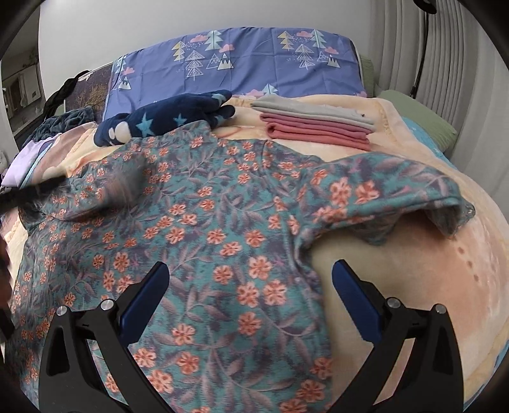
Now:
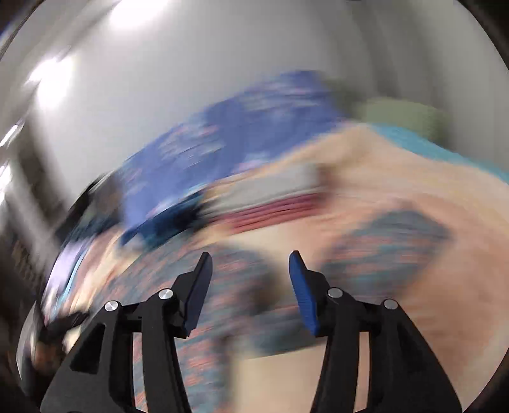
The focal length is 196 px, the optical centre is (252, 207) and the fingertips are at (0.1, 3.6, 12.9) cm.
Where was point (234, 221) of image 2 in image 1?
[278, 123]
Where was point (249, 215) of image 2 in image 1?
[297, 123]
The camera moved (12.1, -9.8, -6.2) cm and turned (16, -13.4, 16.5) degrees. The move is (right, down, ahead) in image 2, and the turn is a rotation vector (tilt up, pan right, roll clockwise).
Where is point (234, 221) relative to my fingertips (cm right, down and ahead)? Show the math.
In image 1: (278, 123)
Lens distortion: small
Without the rotation = (278, 123) rotated by (-16, 13.4, -16.5) degrees = (305, 169)
Disparity in x = 305 - 234 = 71 px
Pixels from centre = 305 - 252 = 53 px
Depth = (focal length × move right - pixels from centre × move ahead) / disparity = (196 × 12.1 - 53 × (-6.2)) / 71 = (2371.6 - (-328.6)) / 71 = 2700.2 / 71 = 38.0 cm
Right of the camera = (x - centre x) × depth / focal length = (234 - 252) × 38.0 / 196 = -3.5 cm
Down from the camera = (y - centre y) × depth / focal length = (221 - 207) × 38.0 / 196 = 2.7 cm
From the fingertips = (right, down, depth) - fingertips = (-3.5, 2.7, 38.0) - (0.1, 3.6, 12.9) = (-3.6, -0.9, 25.1) cm
If I closed now, would that point be between the fingertips? no
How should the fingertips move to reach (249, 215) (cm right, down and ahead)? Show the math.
In image 1: (297, 123)
Lens distortion: small
Without the rotation = (297, 123) rotated by (-16, 13.4, -16.5) degrees = (324, 163)
Disparity in x = 324 - 249 = 75 px
Pixels from centre = 324 - 252 = 72 px
Depth = (focal length × move right - pixels from centre × move ahead) / disparity = (196 × 12.1 - 72 × (-6.2)) / 75 = (2371.6 - (-446.4)) / 75 = 2818 / 75 = 37.6 cm
Right of the camera = (x - centre x) × depth / focal length = (249 - 252) × 37.6 / 196 = -0.6 cm
Down from the camera = (y - centre y) × depth / focal length = (215 - 207) × 37.6 / 196 = 1.5 cm
From the fingertips = (right, down, depth) - fingertips = (-0.6, 1.5, 37.6) - (0.1, 3.6, 12.9) = (-0.7, -2.1, 24.7) cm
If I closed now, would that point be between the fingertips? no
